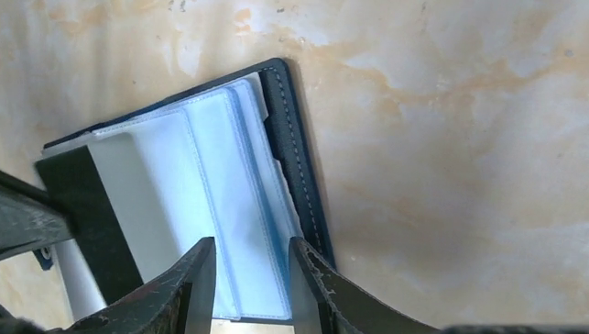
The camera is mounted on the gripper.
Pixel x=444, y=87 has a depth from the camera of 4.8 inches.
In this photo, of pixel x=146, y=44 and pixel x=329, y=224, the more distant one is pixel x=146, y=44.
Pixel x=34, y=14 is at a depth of 8.3 inches.
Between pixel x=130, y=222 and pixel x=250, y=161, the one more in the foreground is pixel x=250, y=161.
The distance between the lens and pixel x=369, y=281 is 5.7 inches.
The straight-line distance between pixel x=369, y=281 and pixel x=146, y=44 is 5.4 inches.
